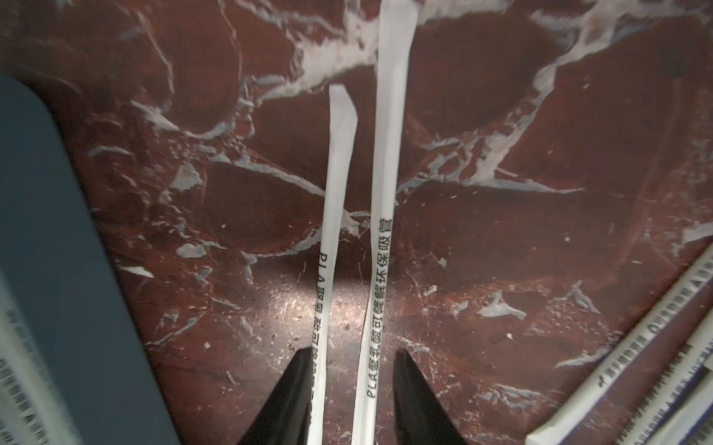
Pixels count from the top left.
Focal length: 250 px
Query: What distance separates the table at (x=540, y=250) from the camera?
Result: It's 12.8 cm away.
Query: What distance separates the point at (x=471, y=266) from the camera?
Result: It's 12.8 cm away.
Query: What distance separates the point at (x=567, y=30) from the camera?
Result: It's 11.0 cm away.
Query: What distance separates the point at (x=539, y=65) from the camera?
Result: It's 11.2 cm away.
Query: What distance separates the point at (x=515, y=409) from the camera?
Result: It's 14.6 cm away.
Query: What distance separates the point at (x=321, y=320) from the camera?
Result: It's 12.9 cm away.
